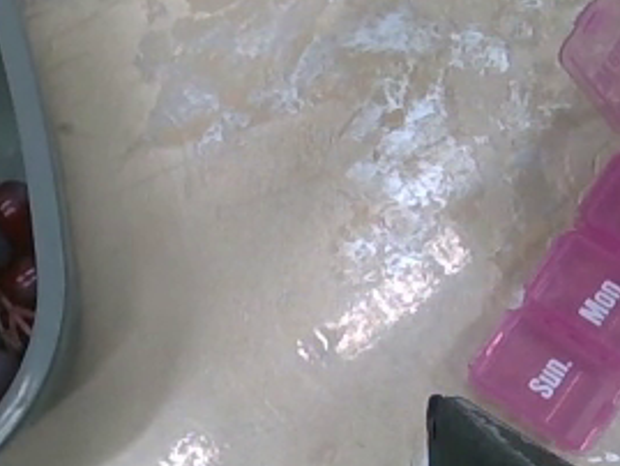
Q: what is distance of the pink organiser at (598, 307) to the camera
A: 26 cm
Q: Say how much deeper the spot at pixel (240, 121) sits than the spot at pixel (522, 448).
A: 20 cm
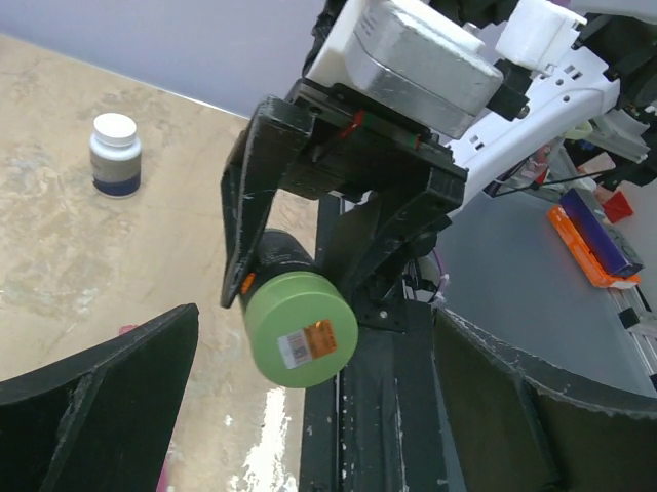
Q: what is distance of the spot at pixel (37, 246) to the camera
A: 39 cm
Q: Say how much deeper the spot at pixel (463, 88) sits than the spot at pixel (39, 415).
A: 5 cm
